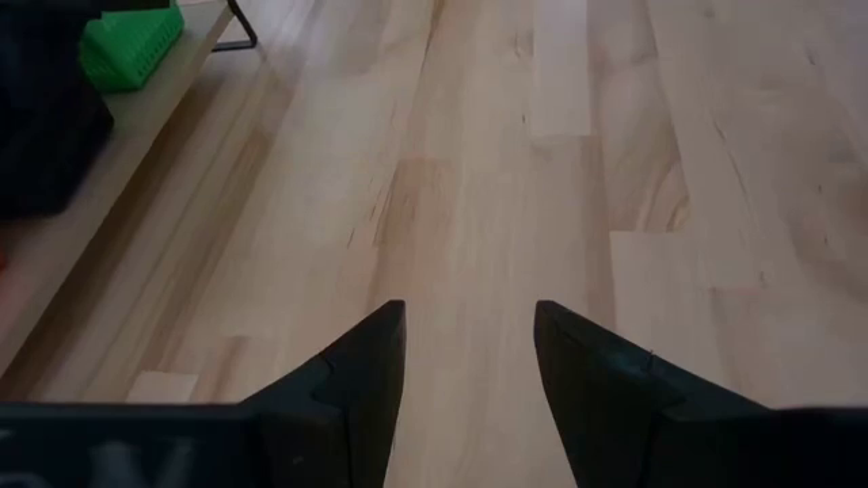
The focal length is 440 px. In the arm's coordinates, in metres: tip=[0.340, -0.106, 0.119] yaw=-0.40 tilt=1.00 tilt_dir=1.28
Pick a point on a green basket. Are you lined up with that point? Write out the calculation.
Green basket: pixel (128, 39)
Where the gripper would land if lowered straight down: (501, 447)
Gap right in the picture: about -0.249 m
Gap up in the picture: about 0.267 m
Picture right, in the arm's axes = (cos(yaw), sin(yaw)) = (cos(-0.40), sin(-0.40)) = (0.921, -0.389)
Picture up, in the arm's axes = (-sin(yaw), cos(yaw)) = (0.389, 0.921)
Move = gap right * picture right + gap up * picture up = -0.249 * (0.921, -0.389) + 0.267 * (0.389, 0.921) = (-0.125, 0.343) m
Goal = tip + move = (0.340, -0.106) + (-0.125, 0.343) = (0.215, 0.237) m
Length of the move = sqrt((-0.125)^2 + 0.343^2) = 0.365 m
Lined up (within 0.02 m)? 0.365 >= 0.02, so no
